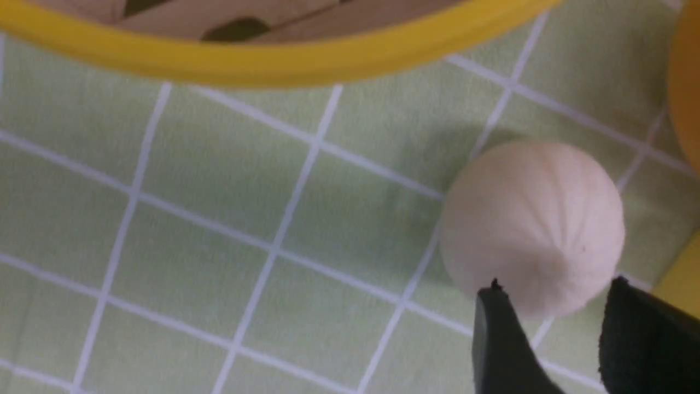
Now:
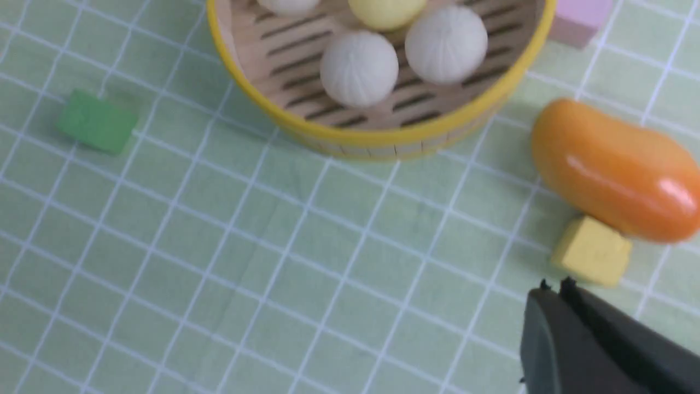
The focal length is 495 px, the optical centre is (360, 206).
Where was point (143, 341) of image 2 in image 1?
out of view
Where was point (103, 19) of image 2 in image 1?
out of view
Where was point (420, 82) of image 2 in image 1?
out of view
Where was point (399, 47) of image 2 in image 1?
out of view
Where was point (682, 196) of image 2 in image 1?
out of view
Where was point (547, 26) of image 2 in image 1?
out of view
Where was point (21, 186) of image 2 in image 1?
out of view
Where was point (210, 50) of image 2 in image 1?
out of view
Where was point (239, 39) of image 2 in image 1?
out of view
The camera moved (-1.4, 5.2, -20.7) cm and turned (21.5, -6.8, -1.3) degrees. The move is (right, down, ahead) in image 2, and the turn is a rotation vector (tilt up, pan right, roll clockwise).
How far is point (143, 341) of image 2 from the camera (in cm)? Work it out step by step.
Match in image 1: out of view, so can't triangulate
Depth ≈ 37.5 cm
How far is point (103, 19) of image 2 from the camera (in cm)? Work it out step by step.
Match in image 1: out of view, so can't triangulate
Depth ≈ 40.5 cm
